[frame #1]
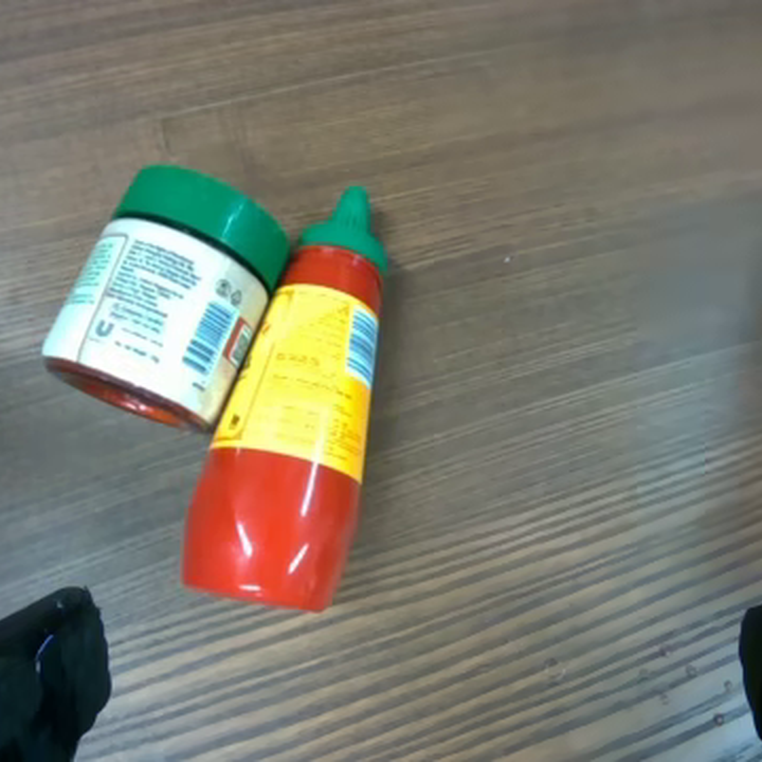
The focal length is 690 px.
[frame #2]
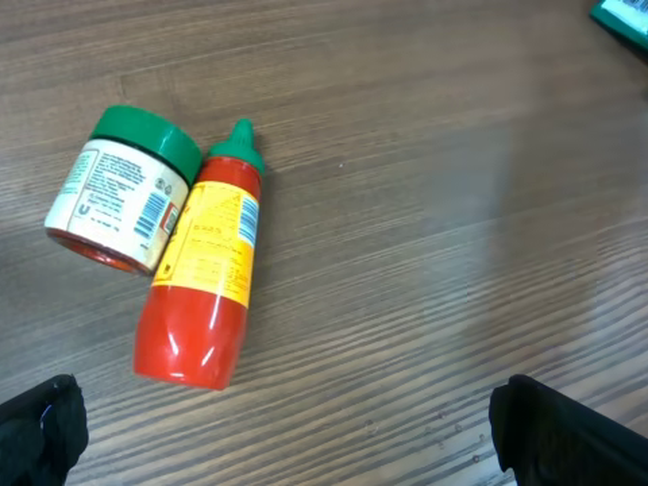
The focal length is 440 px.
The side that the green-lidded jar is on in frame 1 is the left.
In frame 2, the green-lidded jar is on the left.
